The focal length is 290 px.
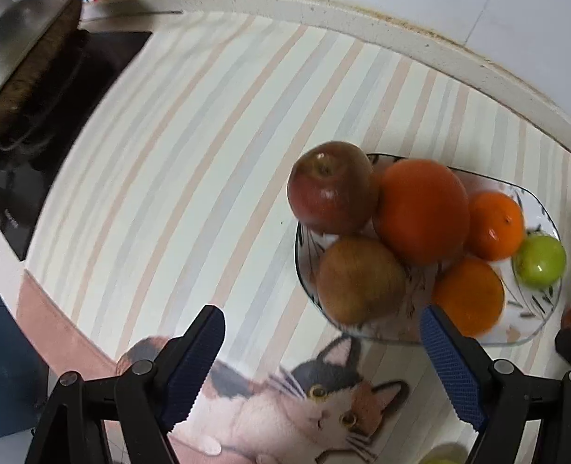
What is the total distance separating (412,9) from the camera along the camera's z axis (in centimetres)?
22.6

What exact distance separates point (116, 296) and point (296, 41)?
0.360 metres

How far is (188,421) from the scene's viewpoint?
0.225 metres

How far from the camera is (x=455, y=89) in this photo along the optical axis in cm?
27.1

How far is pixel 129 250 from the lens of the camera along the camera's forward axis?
0.268 metres

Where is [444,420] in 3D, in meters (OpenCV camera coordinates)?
(0.146, 0.185, 0.200)

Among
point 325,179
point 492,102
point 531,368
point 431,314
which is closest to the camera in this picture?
point 431,314

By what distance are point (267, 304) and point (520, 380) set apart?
0.208m

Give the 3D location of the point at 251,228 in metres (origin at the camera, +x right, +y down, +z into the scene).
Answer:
(-0.031, -0.003, 0.259)

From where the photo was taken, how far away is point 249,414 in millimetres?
223

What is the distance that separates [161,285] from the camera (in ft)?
0.841

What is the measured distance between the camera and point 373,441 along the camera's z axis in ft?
0.672

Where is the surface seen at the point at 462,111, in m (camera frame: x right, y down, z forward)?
(0.200, -0.141, 0.264)

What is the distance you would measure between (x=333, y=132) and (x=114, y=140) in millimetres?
266

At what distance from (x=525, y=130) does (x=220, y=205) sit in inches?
14.83

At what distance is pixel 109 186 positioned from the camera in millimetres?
287

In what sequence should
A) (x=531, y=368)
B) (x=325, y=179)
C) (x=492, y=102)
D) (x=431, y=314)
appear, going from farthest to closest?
(x=492, y=102)
(x=531, y=368)
(x=325, y=179)
(x=431, y=314)

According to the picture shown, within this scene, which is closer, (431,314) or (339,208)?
(431,314)

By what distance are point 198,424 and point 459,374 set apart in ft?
0.825

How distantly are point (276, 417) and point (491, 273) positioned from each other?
0.220 m

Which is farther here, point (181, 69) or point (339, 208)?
point (181, 69)

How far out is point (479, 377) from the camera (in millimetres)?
61

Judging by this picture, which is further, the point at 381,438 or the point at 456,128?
the point at 456,128
